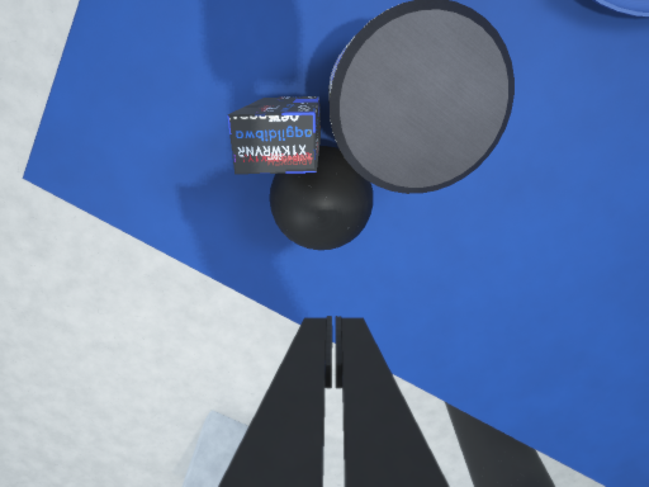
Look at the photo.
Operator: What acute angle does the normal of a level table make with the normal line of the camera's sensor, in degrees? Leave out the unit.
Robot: 25
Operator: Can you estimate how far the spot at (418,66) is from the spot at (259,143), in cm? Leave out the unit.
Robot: 7.2
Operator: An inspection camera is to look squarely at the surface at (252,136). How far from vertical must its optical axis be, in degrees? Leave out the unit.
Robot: 0
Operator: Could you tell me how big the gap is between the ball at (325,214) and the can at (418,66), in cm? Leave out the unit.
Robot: 0.5
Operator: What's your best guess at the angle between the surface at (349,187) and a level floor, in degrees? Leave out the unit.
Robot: 43
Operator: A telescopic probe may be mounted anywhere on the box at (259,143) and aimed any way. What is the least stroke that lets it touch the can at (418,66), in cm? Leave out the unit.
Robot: 0.6
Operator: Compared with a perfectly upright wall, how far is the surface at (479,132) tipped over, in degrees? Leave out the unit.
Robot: 90
